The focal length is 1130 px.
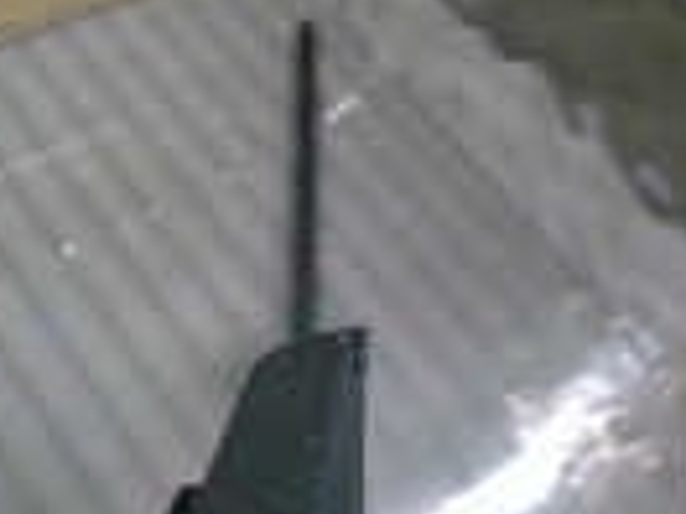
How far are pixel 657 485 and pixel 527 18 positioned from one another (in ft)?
0.314

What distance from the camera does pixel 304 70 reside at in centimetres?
27.8

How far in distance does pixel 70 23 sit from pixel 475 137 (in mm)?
104

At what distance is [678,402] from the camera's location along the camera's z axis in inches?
8.88

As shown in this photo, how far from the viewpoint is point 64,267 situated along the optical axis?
0.797 ft

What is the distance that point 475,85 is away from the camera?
252 millimetres

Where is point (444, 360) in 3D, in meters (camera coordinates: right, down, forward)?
(0.021, 0.022, 0.231)

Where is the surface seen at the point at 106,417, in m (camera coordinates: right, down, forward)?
(-0.045, 0.032, 0.221)

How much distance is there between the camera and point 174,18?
28.9cm

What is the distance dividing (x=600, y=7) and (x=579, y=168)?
0.126ft

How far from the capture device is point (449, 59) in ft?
0.843

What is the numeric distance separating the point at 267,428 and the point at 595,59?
146mm

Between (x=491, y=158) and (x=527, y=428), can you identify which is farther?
(x=491, y=158)

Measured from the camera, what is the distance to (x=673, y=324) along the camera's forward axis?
0.765ft

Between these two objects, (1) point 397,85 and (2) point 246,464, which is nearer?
(2) point 246,464

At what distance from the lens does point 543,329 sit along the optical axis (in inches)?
9.29
